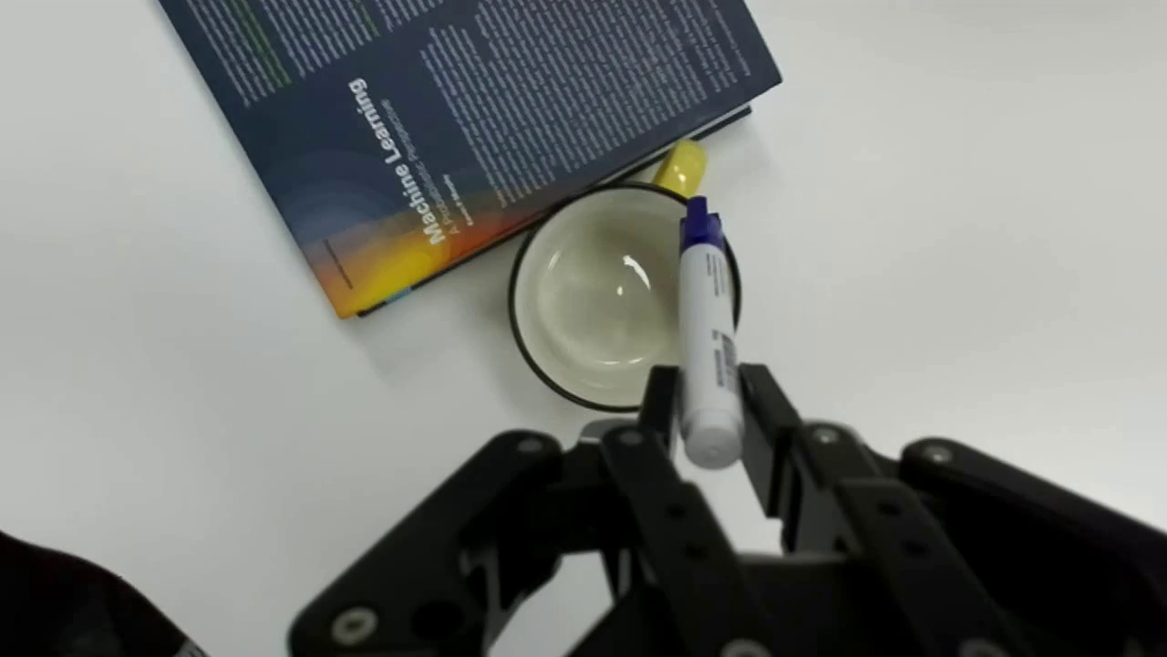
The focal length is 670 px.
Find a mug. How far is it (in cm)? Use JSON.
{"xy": [593, 275], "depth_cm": 35.8}
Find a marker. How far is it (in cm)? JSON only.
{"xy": [711, 400], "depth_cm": 15.0}
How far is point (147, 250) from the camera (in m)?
0.349
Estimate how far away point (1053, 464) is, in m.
0.378
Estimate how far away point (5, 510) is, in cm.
35.5
